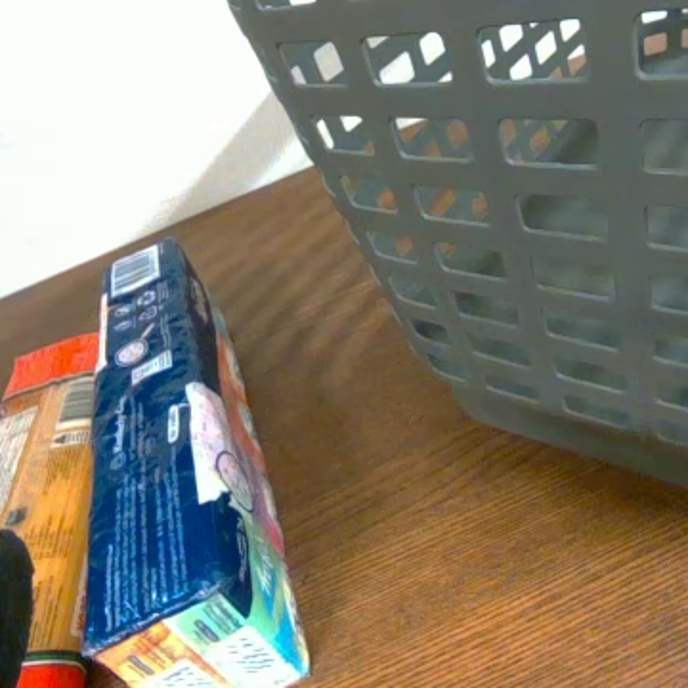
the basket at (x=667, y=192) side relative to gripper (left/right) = right
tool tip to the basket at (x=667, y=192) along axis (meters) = 0.073
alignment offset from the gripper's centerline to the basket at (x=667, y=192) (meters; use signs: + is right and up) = (0.063, 0.041)
